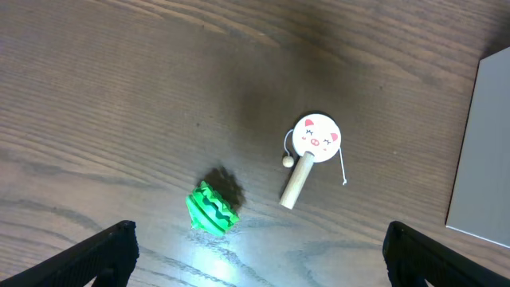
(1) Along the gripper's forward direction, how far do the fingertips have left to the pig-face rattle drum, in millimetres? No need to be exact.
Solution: 174 millimetres
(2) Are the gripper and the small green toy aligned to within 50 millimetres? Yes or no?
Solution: no
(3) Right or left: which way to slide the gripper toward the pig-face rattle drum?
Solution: right
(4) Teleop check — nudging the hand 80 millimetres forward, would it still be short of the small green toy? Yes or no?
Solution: yes
